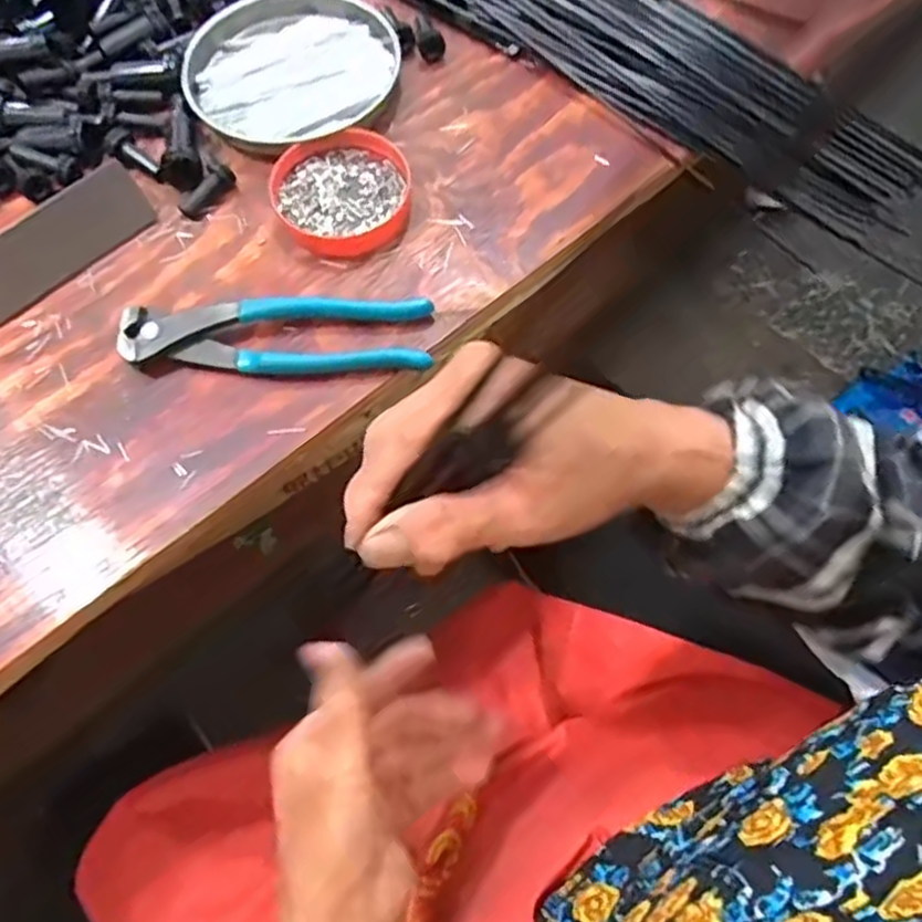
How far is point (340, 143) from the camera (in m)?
0.425
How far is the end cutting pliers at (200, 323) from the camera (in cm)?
39.5
